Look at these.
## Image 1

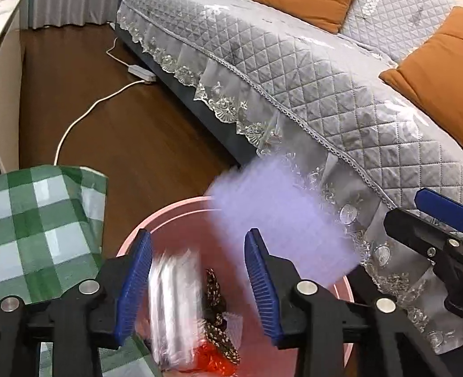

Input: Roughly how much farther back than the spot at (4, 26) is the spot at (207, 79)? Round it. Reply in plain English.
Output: That's about 19in.
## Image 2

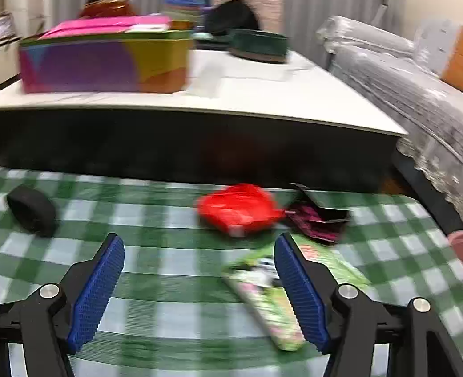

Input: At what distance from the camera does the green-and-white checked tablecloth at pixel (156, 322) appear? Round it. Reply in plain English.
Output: I'd say 7in.
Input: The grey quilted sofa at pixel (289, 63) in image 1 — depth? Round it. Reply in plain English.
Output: Maybe 20in.
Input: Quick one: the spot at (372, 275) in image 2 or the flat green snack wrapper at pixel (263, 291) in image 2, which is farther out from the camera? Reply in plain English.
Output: Probably the spot at (372, 275) in image 2.
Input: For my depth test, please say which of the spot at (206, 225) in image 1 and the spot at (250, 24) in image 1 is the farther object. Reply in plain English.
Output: Farther: the spot at (250, 24) in image 1
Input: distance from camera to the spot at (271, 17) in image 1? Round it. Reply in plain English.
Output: Close to 28in.
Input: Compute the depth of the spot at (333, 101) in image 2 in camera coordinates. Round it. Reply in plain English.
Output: It's 14in away.
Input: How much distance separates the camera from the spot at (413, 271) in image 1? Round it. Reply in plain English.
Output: Somewhere near 16in.
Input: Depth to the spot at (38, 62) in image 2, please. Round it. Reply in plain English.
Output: Around 10in.
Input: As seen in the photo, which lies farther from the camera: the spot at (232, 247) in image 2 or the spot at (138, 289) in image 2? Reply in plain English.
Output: The spot at (232, 247) in image 2, by depth.
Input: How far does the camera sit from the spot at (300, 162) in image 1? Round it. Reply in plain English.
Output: It's roughly 22in from the lens.
